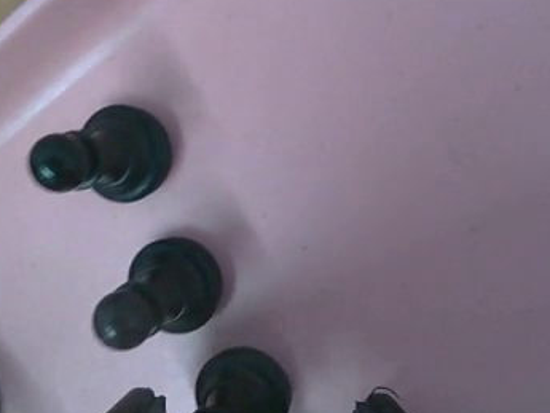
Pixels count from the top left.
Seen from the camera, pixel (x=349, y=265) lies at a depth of 9.6 cm.
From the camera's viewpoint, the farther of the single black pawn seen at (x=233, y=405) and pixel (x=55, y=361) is pixel (x=55, y=361).
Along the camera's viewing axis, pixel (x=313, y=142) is 9.4 cm out.
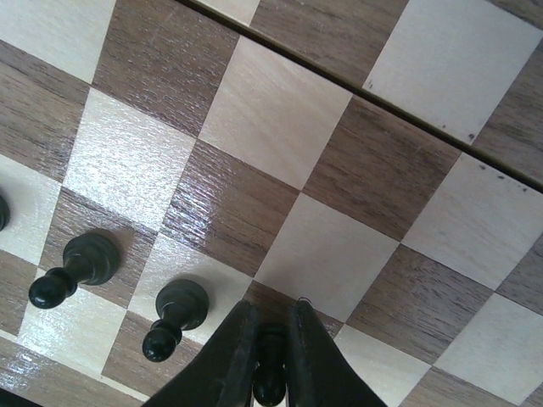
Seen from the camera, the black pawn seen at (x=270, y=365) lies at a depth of 8.5 cm.
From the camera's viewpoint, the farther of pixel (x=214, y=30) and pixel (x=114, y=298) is pixel (x=114, y=298).
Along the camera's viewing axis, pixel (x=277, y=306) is 10.0 cm out.
